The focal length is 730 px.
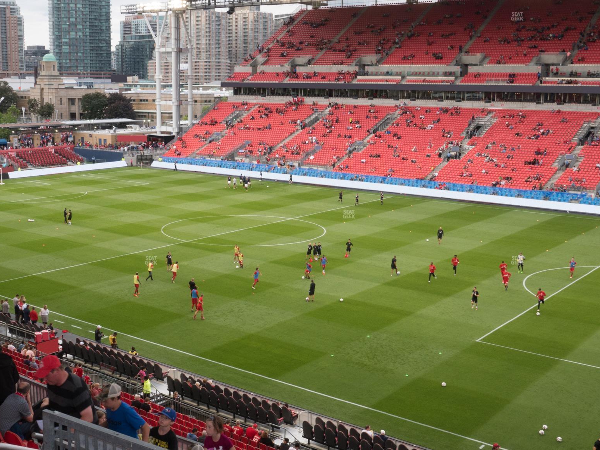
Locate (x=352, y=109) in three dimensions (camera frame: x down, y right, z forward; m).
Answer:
(-12.68, 5.70, 80.55)

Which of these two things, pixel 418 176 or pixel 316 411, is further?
pixel 418 176

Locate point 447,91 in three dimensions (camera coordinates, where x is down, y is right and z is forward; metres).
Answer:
(-13.52, 14.95, 75.12)

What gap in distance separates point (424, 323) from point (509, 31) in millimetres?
56035

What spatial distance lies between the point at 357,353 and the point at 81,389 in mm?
17832

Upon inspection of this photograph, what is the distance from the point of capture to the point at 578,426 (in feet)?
68.1

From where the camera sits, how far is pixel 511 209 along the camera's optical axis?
55621 millimetres

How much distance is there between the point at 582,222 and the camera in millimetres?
51026

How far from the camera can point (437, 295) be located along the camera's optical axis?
109 feet

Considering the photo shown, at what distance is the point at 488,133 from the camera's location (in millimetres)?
69043

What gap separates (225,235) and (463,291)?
16.4 m

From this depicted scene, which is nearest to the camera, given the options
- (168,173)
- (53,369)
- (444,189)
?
(53,369)

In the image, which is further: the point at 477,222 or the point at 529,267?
the point at 477,222

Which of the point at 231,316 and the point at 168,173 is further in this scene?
the point at 168,173

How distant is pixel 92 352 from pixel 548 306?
63.2 ft

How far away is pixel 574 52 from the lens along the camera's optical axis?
7043 cm

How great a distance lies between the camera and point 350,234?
150 feet

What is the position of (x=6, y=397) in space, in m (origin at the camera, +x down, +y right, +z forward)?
(2.26, -3.83, 9.22)

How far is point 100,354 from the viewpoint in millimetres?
23333

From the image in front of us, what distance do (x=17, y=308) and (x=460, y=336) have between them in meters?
16.9

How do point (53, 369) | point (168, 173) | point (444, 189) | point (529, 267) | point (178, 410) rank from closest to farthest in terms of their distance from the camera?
point (53, 369) < point (178, 410) < point (529, 267) < point (444, 189) < point (168, 173)

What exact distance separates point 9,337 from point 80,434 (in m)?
19.3

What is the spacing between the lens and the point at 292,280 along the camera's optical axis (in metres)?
34.8
